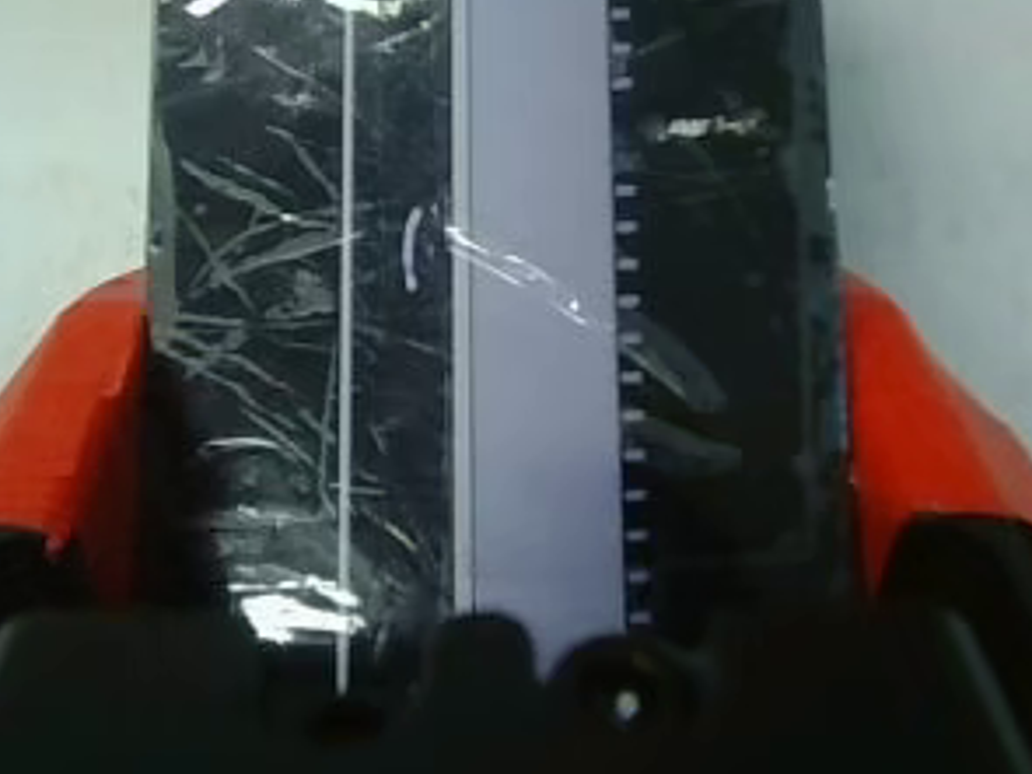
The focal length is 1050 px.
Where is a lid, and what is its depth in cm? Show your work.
Pixel: (474, 99)
Endpoints: (156, 159), (819, 110)
Size in the image = sqrt((819 - 156)**2 + (159 - 110)**2) = 665 px
True size ~ 6.2 cm
Distance from the camera = focal length * true size / size in the image = 1050 * 6.2 / 665 = 9.8 cm
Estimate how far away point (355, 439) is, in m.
0.096
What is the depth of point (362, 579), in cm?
9.4
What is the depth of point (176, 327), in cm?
9.9
